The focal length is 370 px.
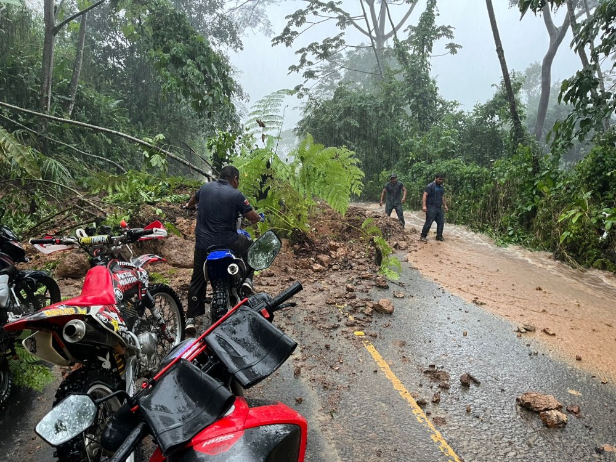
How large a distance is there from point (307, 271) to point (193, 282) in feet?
8.47

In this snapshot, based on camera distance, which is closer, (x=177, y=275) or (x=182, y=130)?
(x=177, y=275)

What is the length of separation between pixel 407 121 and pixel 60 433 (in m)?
20.3

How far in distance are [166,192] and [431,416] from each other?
280 inches

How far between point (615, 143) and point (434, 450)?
8.76 m

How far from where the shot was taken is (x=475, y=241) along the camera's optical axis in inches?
397

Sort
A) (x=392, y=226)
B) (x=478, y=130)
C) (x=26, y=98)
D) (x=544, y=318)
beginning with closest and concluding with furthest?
(x=544, y=318) < (x=392, y=226) < (x=26, y=98) < (x=478, y=130)

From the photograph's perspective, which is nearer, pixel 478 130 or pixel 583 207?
pixel 583 207

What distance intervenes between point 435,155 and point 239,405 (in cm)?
1679

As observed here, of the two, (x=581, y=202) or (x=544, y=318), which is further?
(x=581, y=202)

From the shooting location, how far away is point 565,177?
364 inches

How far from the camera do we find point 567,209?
827 cm

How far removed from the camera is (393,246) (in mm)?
8430

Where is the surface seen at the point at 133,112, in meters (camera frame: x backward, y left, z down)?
(-18.31, 8.65, -5.87)

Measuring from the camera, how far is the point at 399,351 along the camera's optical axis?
3.83m

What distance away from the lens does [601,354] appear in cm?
393

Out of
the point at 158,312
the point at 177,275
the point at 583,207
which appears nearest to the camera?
the point at 158,312

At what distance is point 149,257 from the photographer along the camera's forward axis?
3338 mm

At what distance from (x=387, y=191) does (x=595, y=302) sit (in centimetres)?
591

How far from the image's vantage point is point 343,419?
280cm

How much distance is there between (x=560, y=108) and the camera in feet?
104

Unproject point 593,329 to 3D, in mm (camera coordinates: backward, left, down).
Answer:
(-4625, -3571, 1237)

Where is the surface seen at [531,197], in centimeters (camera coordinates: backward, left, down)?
(-988, -597, -90)
